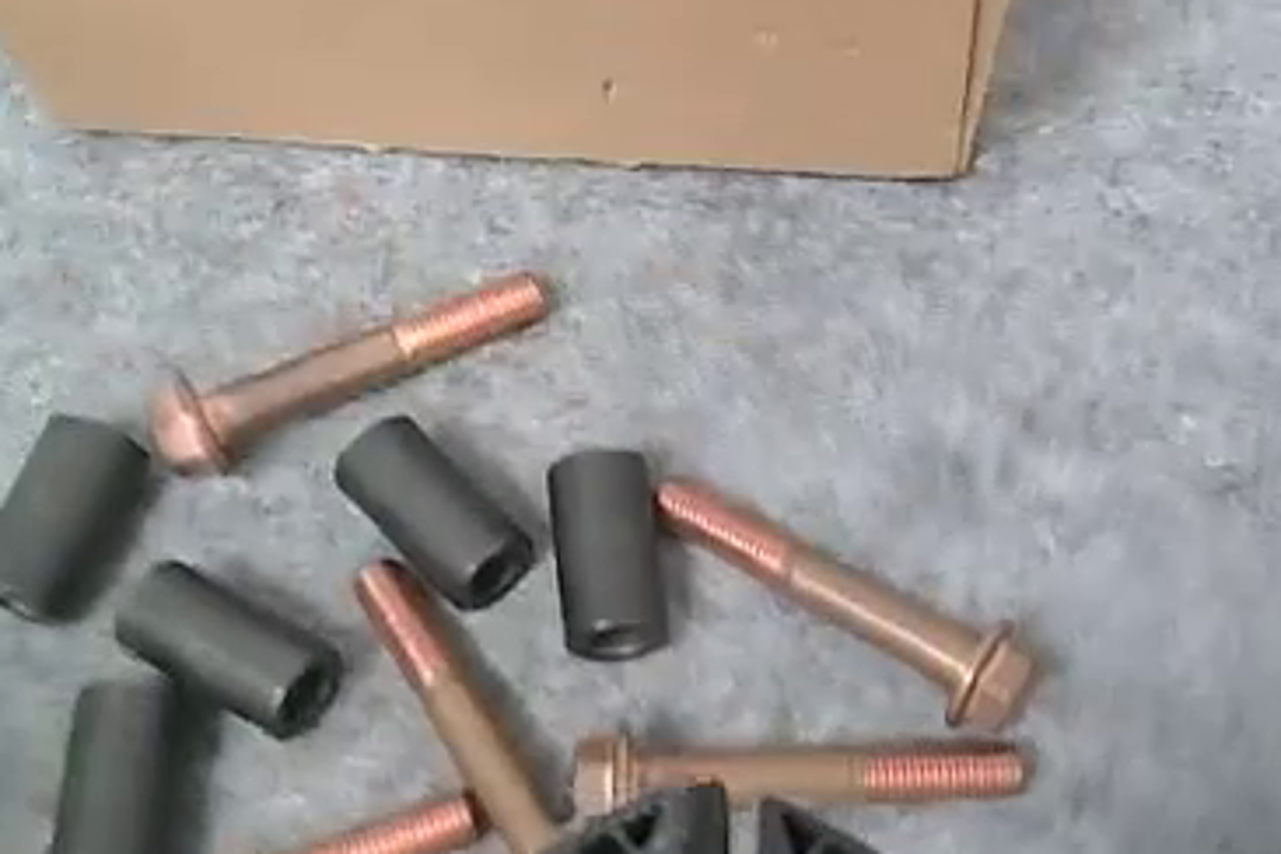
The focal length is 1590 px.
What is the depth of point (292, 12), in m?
0.277
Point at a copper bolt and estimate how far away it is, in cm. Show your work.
Location: (197, 432)
Endpoints: (152, 436), (544, 318)
Size in pixels = sqrt((544 - 152)**2 + (436 - 318)**2) = 409 px
Physical size ~ 7.2 cm
Depth = focal length * physical size / size in pixels = 1590 * 7.2 / 409 = 28.0 cm
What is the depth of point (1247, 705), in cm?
27.3
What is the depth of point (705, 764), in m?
0.259
